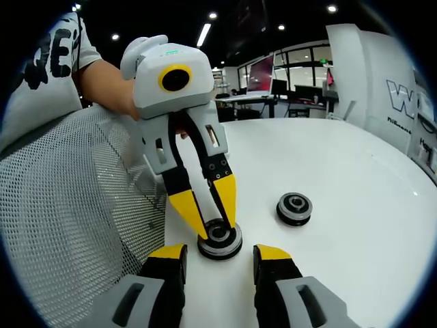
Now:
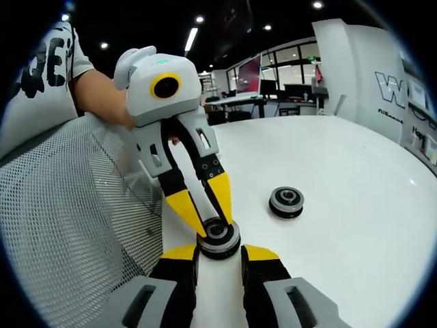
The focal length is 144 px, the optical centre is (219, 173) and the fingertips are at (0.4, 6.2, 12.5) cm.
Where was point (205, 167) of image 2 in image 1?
[212, 168]
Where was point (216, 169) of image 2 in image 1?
[224, 170]
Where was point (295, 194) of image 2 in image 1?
[304, 201]
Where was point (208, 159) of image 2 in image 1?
[216, 159]
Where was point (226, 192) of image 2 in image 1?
[231, 195]
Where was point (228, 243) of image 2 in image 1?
[229, 247]
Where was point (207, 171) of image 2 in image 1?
[214, 172]
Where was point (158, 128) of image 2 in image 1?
[165, 122]
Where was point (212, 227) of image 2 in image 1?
[214, 230]
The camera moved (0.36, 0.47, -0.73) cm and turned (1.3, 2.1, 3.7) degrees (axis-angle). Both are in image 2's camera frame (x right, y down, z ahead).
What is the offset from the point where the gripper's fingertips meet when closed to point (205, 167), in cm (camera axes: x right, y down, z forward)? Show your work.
Same point in image 1: (212, 168)
Lens distortion: small
Without the rotation = (212, 168) rotated by (-1.3, -2.1, -3.7) degrees = (207, 172)
Disparity in y = 172 - 167 = 5 px, too small to triangulate
Depth by eye ≈ 13.6 cm
Right of the camera = (x - centre x) · depth / focal length = (205 - 219) · 13.6 / 144 = -1.3 cm
Down from the camera = (y - centre y) · depth / focal length = (167 - 173) · 13.6 / 144 = -0.6 cm
Offset = (right, down, depth) - fingertips = (-1.3, -0.6, 13.6) - (0.4, 6.2, 12.5) = (-1.7, -6.8, 1.1) cm
If I closed now, would that point be between the fingertips? no
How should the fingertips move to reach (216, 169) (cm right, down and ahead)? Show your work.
Same point in image 1: (224, 170)
Lens distortion: small
Without the rotation = (224, 170) rotated by (-1.3, -2.1, -3.7) degrees = (219, 173)
Disparity in y = 173 - 169 = 4 px, too small to triangulate
Depth by eye ≈ 13.9 cm
Right of the camera = (x - centre x) · depth / focal length = (216 - 219) · 13.9 / 144 = -0.3 cm
Down from the camera = (y - centre y) · depth / focal length = (169 - 173) · 13.9 / 144 = -0.4 cm
Offset = (right, down, depth) - fingertips = (-0.3, -0.4, 13.9) - (0.4, 6.2, 12.5) = (-0.7, -6.6, 1.4) cm
If I closed now, would that point be between the fingertips? no
